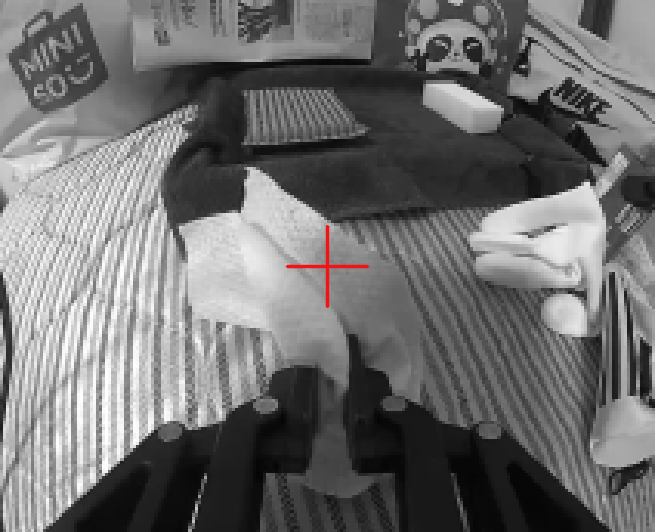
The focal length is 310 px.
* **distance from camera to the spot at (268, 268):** 3.9in
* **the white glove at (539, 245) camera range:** 5.3in
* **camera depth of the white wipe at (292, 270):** 4.0in
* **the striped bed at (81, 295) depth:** 5.4in
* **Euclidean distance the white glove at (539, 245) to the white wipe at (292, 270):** 5.0in
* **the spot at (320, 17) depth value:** 10.1in
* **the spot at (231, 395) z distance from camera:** 4.4in
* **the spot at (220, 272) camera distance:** 4.3in
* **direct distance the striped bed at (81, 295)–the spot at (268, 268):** 5.1in
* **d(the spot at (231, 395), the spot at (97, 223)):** 6.3in
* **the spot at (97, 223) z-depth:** 6.8in
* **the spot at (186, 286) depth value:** 5.7in
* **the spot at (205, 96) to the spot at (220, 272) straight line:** 8.8in
